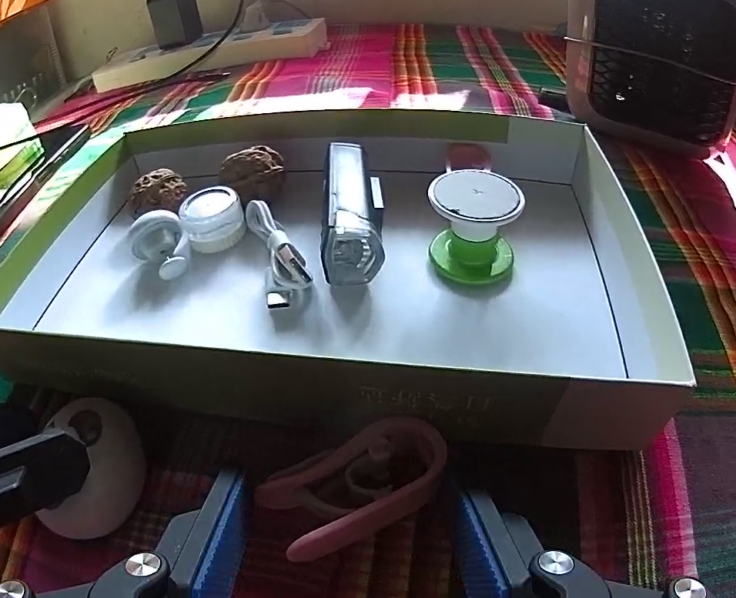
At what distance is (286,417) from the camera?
0.132 metres

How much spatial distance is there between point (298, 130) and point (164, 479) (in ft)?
0.554

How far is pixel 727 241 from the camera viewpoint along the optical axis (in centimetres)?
19.7

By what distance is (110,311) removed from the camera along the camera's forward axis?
0.178 meters

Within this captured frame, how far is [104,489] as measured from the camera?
0.111 m

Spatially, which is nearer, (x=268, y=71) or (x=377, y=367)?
(x=377, y=367)

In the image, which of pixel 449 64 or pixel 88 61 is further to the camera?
pixel 88 61

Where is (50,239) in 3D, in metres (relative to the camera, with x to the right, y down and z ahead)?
(-0.143, -0.031, 0.181)

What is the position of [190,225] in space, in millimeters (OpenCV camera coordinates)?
(-74, -32, 188)

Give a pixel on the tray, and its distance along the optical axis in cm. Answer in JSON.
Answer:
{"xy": [316, 375], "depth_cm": 11.4}

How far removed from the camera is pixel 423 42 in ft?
1.416

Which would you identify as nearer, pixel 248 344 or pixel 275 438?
pixel 275 438

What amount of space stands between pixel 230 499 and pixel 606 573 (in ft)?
0.330

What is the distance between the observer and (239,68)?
403mm

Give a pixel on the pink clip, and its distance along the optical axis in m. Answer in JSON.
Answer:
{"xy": [369, 483], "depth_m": 0.122}

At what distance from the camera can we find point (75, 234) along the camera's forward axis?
19.8 cm

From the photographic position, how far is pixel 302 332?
16.3 centimetres

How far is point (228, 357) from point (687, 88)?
28.6 cm

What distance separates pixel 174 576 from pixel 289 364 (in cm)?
5.7
